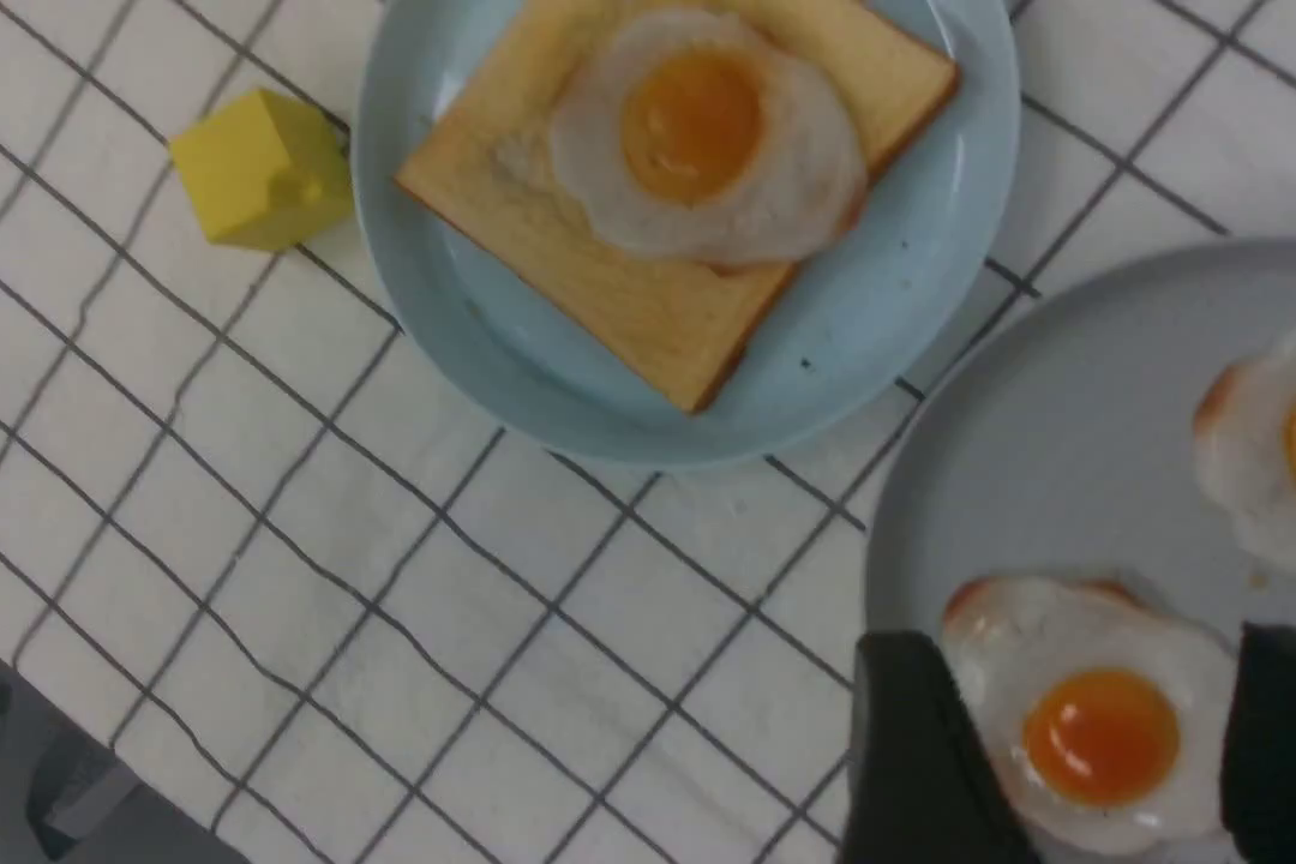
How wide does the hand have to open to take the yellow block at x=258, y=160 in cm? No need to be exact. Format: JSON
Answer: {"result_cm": 5}
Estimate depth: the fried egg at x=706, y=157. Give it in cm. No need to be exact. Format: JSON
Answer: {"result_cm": 29}
